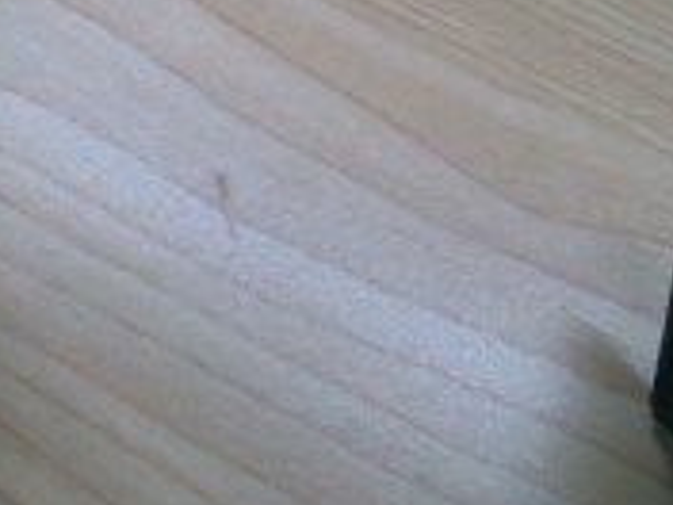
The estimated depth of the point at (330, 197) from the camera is 4 inches.
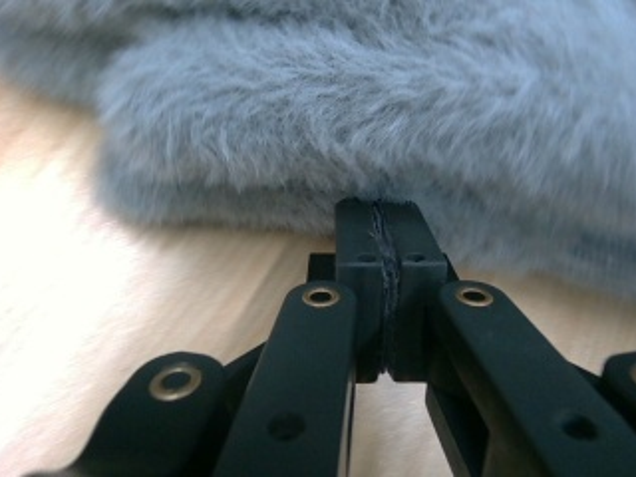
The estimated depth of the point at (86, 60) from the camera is 4 inches.
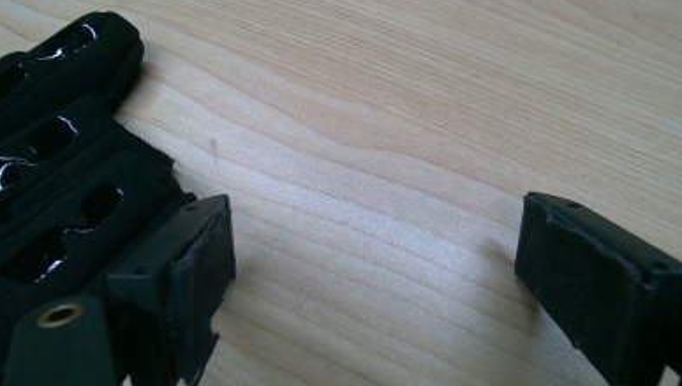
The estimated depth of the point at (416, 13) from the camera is 6 inches.
